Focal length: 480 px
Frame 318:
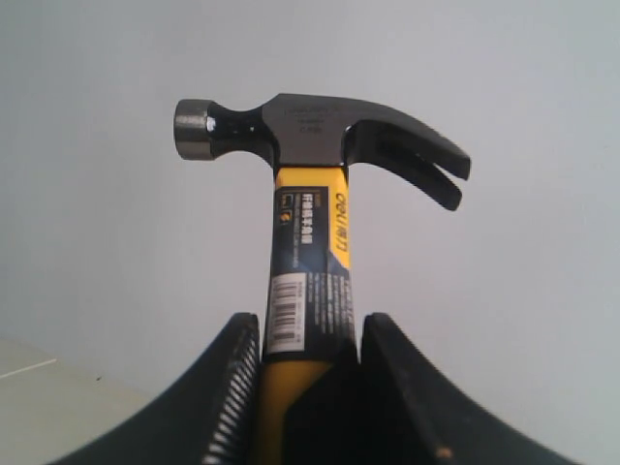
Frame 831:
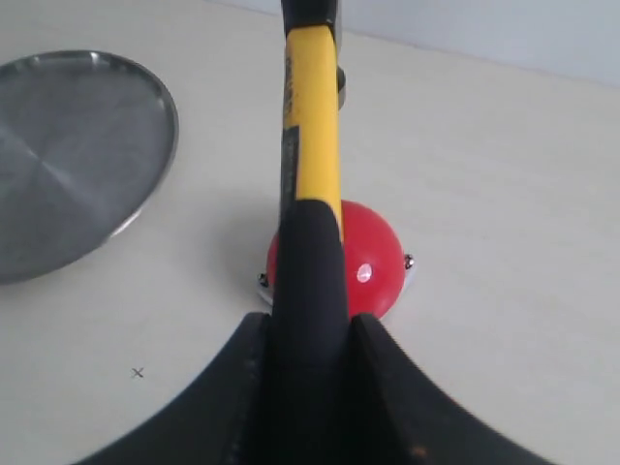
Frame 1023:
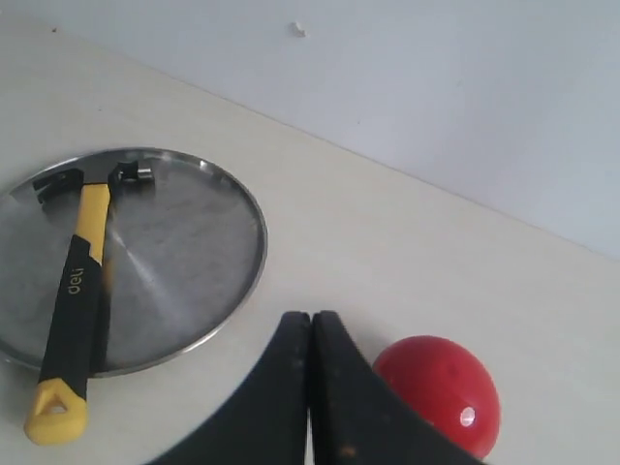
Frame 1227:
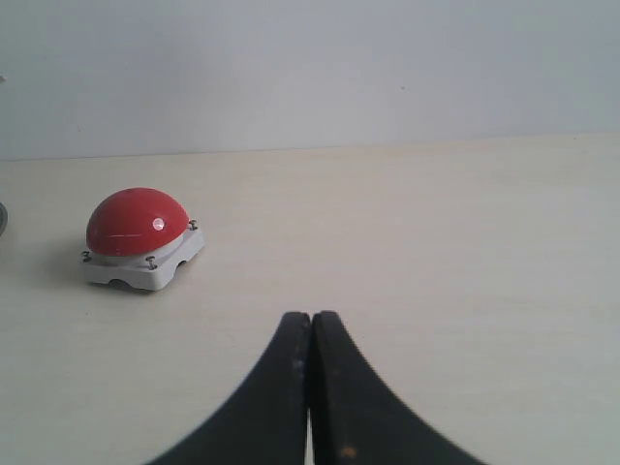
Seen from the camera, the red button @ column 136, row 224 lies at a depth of 416mm.
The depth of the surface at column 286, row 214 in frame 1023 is 525mm.
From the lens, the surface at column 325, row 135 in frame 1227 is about 704mm away.
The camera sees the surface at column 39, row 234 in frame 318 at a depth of 784mm.
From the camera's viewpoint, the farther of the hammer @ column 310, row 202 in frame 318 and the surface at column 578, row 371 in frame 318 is the surface at column 578, row 371 in frame 318.
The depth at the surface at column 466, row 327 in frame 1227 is 372mm.
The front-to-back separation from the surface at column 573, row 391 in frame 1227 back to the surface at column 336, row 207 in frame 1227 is 227mm.
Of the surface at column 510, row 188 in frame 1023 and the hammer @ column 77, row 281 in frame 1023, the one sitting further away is the surface at column 510, row 188 in frame 1023.
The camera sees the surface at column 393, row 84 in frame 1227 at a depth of 659mm.
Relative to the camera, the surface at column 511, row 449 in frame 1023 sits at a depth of 367mm.
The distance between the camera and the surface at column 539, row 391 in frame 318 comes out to 507mm.
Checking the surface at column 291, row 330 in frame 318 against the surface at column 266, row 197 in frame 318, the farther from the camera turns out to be the surface at column 266, row 197 in frame 318.
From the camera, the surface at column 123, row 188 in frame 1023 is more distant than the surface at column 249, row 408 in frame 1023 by 432mm.
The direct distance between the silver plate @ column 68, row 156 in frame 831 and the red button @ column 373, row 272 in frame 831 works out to 311mm.
